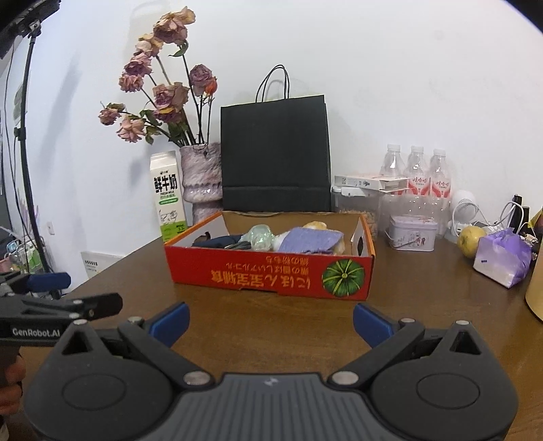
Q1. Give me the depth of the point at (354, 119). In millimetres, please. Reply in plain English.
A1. The estimated depth of the point at (354, 119) from the camera is 548mm.

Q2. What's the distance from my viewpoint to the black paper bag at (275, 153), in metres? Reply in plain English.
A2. The black paper bag at (275, 153) lies at roughly 0.527m from the camera.

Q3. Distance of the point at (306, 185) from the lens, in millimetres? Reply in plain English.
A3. The distance from the camera to the point at (306, 185) is 528mm.

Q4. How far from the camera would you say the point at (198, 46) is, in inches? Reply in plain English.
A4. In camera coordinates, the point at (198, 46) has a depth of 22.3in.

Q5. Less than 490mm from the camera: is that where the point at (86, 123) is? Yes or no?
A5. no

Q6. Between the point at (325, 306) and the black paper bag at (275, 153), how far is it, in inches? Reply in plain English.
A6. The black paper bag at (275, 153) and the point at (325, 306) sit about 13.8in from each other.

